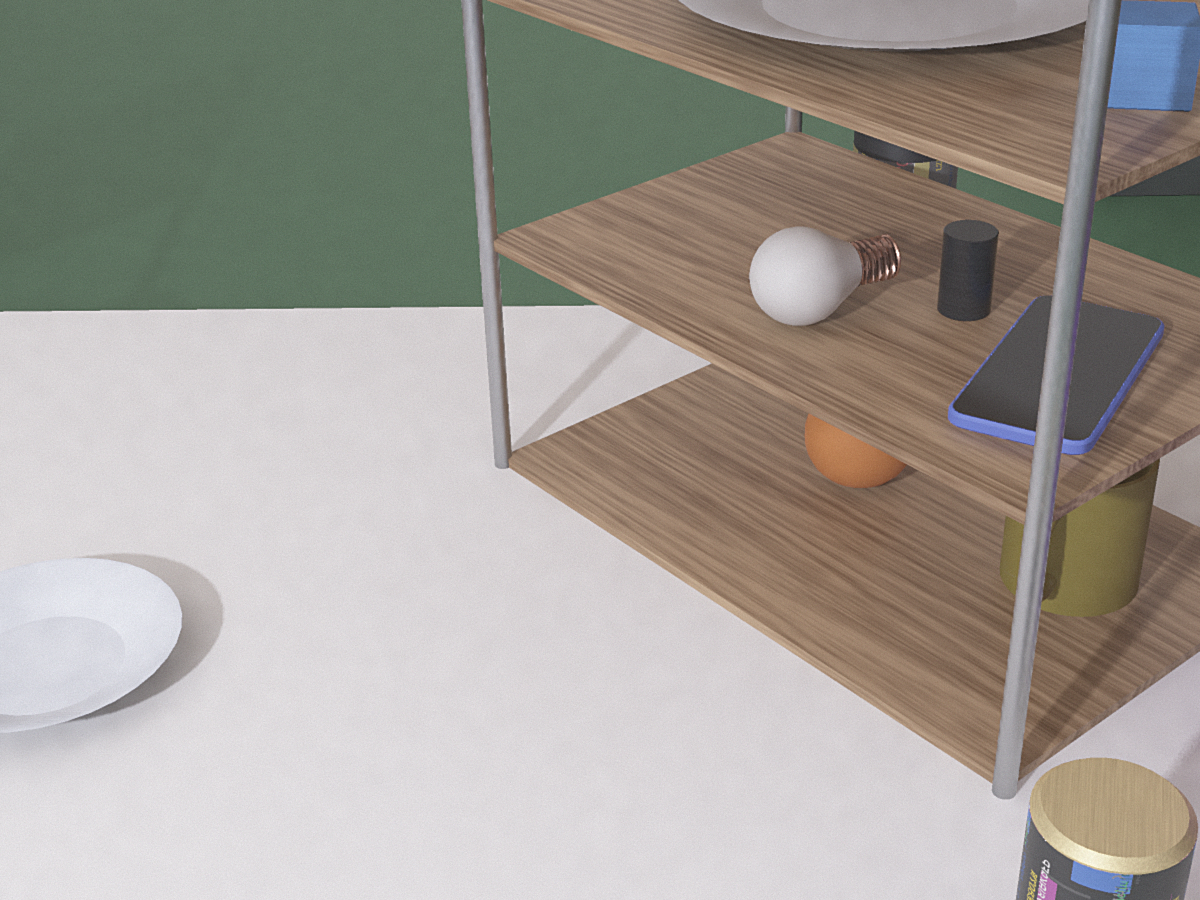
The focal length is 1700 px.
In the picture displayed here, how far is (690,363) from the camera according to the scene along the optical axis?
1.27 meters

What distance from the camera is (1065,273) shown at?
0.71 metres

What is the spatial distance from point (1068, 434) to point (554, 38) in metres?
4.01

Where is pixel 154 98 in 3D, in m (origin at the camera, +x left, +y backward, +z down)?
(1.141, -4.340, -0.900)

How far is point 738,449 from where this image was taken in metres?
1.15

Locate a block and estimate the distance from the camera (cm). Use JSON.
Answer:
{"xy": [1156, 56], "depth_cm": 76.2}

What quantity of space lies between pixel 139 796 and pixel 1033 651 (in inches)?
18.18

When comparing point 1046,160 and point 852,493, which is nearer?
point 1046,160

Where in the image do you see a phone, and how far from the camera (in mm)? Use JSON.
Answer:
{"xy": [1094, 380], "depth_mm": 873}

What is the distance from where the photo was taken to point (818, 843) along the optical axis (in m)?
0.84

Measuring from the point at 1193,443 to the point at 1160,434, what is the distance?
334 mm

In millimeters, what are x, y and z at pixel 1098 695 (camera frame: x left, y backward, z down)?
(-271, -921, 133)

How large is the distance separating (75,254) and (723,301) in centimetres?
282.4

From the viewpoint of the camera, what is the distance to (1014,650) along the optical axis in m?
0.82

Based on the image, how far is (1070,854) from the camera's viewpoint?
2.193 feet

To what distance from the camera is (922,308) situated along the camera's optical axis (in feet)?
3.17

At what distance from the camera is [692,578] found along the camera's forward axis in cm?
102.3

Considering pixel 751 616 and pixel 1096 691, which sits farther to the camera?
pixel 751 616

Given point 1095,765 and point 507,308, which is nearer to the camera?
point 1095,765
